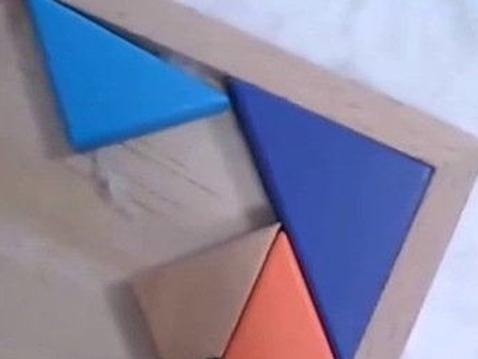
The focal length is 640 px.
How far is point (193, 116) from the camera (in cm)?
13.6
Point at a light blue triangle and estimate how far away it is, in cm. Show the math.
Position in the image: (110, 79)
Edges: (73, 148), (130, 40)
Size in the image = sqrt((130 - 73)^2 + (148 - 40)^2) = 122 px
Physical size: about 2.6 cm
Distance = focal length * physical size / size in the image = 640 * 2.6 / 122 = 13.6 cm
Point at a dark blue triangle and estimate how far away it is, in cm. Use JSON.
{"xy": [340, 209], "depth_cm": 13.7}
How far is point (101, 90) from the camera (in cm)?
13.3
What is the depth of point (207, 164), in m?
0.141
